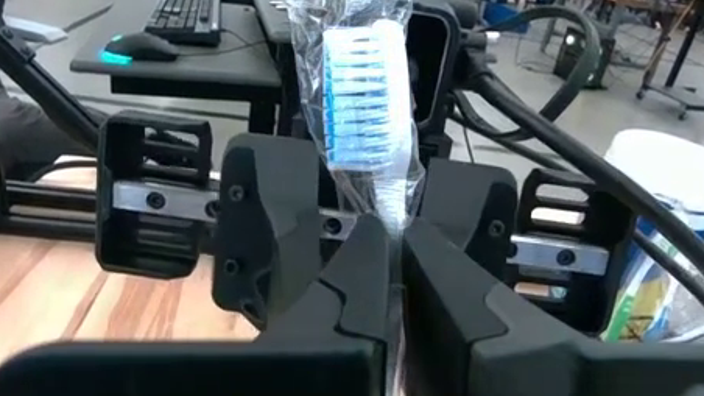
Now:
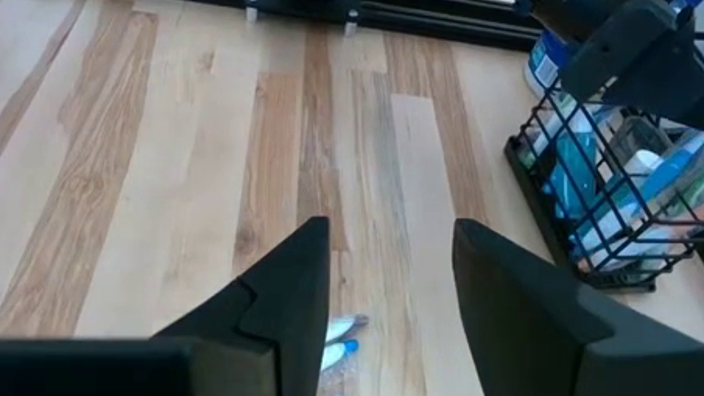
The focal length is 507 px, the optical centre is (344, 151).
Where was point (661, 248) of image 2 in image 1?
out of view
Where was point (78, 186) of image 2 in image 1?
out of view
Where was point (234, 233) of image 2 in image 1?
out of view
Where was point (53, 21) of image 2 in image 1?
[82, 284]
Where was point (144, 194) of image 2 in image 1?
out of view
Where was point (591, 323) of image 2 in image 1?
on the gripper
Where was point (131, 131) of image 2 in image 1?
out of view
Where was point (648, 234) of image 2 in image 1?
out of view
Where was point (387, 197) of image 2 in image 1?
out of view
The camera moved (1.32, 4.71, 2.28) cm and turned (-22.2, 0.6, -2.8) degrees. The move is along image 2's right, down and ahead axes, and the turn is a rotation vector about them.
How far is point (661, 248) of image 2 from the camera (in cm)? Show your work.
Match in image 1: out of view, so can't triangulate
Depth by eye ≈ 35.1 cm
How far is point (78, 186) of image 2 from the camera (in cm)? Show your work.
Match in image 1: out of view, so can't triangulate
Depth by eye ≈ 36.8 cm
